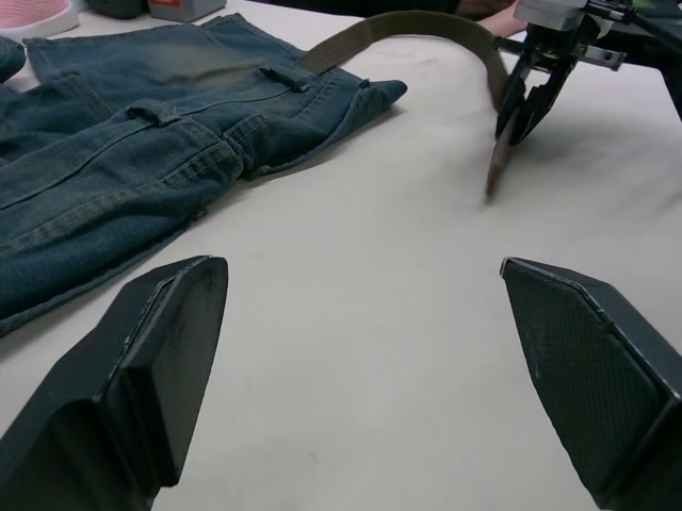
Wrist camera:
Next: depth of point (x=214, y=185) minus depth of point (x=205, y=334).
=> Approximately 20.2 cm.
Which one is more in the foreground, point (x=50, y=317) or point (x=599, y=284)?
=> It looks like point (x=599, y=284) is nearer.
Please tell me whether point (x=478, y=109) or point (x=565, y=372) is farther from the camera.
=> Point (x=478, y=109) is further.
